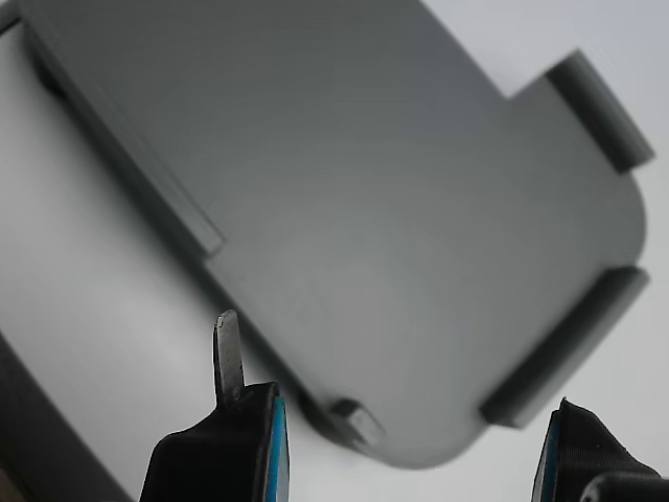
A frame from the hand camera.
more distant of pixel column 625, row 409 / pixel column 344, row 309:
pixel column 625, row 409
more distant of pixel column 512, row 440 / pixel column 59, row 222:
pixel column 512, row 440
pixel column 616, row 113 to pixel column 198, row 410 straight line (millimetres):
221
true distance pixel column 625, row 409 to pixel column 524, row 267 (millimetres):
118
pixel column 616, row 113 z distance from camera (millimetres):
298
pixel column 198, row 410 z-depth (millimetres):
273
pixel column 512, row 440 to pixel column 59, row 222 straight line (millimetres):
218
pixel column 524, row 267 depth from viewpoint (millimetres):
275
